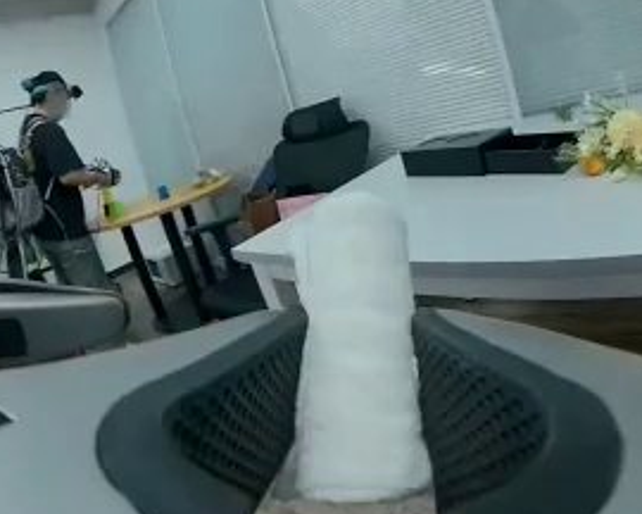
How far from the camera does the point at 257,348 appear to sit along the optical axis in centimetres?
9.4

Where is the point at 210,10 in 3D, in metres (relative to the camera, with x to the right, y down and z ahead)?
(-0.752, -1.489, 1.869)

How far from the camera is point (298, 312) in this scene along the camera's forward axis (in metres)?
0.11

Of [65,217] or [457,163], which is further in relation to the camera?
[65,217]

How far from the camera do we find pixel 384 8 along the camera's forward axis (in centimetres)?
124.5

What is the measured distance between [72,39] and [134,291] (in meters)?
2.51

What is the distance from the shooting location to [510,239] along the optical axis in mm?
446

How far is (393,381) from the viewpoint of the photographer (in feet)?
0.37

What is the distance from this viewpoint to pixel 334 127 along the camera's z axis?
60.94 inches

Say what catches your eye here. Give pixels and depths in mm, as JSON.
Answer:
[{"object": "small white roll", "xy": [357, 312], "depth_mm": 110}, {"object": "standing person", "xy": [51, 167], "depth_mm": 1657}, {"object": "box", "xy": [479, 143], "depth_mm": 673}]

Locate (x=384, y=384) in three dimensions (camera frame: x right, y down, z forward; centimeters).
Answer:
(1.8, 3.9, 11.1)

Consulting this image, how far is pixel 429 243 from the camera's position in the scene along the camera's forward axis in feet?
1.71

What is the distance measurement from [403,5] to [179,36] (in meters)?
1.78

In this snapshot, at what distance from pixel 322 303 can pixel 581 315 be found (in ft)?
5.04

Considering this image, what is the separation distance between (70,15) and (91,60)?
547 millimetres

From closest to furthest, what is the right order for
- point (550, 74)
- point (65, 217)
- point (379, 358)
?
point (379, 358), point (550, 74), point (65, 217)

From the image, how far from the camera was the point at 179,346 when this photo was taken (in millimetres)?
90

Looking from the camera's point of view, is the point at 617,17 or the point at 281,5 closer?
the point at 617,17
